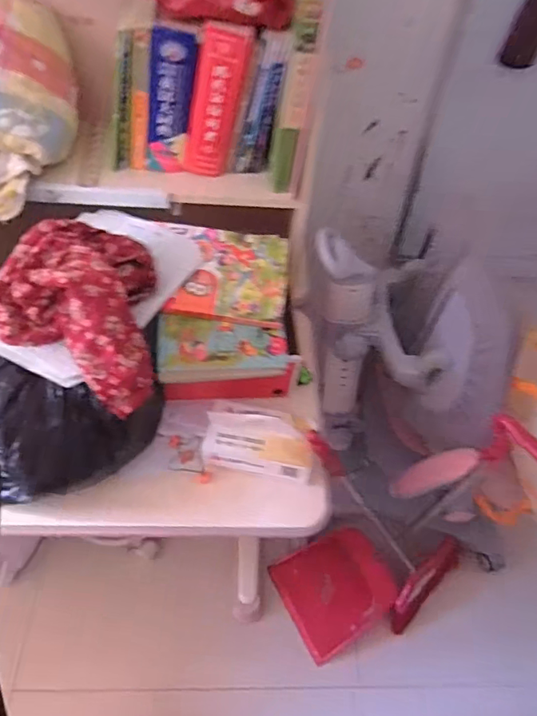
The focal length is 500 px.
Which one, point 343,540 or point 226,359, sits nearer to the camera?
point 226,359

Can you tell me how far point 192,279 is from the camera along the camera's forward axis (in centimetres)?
73.6

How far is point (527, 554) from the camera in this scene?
1403 mm

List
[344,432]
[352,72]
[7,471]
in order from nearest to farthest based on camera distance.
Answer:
[7,471]
[352,72]
[344,432]

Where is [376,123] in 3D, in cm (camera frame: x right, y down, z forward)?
(19.4, -42.0, 90.4)

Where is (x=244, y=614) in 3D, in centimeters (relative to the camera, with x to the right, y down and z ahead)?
(-5.7, 62.0, 122.1)

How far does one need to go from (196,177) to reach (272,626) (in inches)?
40.39

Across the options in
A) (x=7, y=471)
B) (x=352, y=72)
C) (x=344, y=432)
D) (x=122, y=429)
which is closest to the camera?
(x=7, y=471)

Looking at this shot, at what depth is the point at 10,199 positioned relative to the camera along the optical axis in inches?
29.16

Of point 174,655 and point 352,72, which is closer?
point 352,72

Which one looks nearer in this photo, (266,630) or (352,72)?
(352,72)

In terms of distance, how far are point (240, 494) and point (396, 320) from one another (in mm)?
460

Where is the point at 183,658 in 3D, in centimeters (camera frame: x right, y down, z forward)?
(-20.1, 70.8, 119.0)

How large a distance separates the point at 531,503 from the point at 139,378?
2.333ft

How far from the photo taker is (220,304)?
0.72m

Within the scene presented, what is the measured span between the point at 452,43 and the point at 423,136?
158 mm

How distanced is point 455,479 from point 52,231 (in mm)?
700

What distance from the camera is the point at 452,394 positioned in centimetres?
80.8

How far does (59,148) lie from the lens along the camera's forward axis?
30.70 inches

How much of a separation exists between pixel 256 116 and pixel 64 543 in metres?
1.00

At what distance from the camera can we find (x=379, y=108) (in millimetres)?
886

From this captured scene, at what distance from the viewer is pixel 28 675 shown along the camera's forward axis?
1068 millimetres

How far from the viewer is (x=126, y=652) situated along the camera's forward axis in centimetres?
117.2
